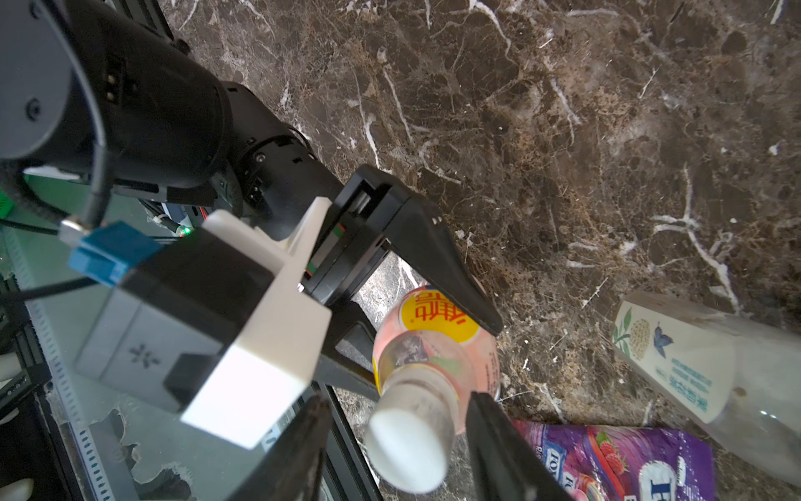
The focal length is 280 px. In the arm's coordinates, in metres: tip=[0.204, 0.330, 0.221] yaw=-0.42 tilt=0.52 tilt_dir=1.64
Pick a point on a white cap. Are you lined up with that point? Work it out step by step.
White cap: pixel (410, 433)
Spot straight below the gripper: (452, 298)
Offset right in the image ≈ 0.002 m
Offset up in the image ≈ -0.010 m
Image right, in the arm's axes = (cos(yaw), sin(yaw)) = (cos(-0.42), sin(-0.42)) = (0.913, -0.408)
Image up, in the arm's axes = (-sin(yaw), cos(yaw)) = (0.408, 0.913)
Move = offset right × image right + offset up × image up = 0.002 × (0.913, -0.408) + (-0.010) × (0.408, 0.913) = (-0.002, -0.010) m
New position = tip + move = (0.204, 0.330) + (-0.002, -0.010) = (0.202, 0.320) m
Distance to move = √((-0.002)² + (-0.010)²) = 0.010 m
Lined up (within 0.02 m)? 0.010 < 0.02, so yes
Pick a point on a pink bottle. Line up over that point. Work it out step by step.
Pink bottle: pixel (435, 355)
Spot straight below the gripper: (452, 298)
Offset right in the image ≈ 0.007 m, ignoring height (the point only appears left of the landing spot because of the viewpoint)
Offset up in the image ≈ 0.007 m, ignoring height (the point only appears below the landing spot because of the viewpoint)
Image right, in the arm's axes = (cos(yaw), sin(yaw)) = (cos(-0.42), sin(-0.42)) = (0.913, -0.408)
Image up, in the arm's axes = (-sin(yaw), cos(yaw)) = (0.408, 0.913)
Move = offset right × image right + offset up × image up = 0.007 × (0.913, -0.408) + 0.007 × (0.408, 0.913) = (0.009, 0.004) m
New position = tip + move = (0.204, 0.330) + (0.009, 0.004) = (0.213, 0.334) m
Distance to move = √(0.009² + 0.004²) = 0.010 m
Lined up already (within 0.02 m)? 0.010 < 0.02, so yes
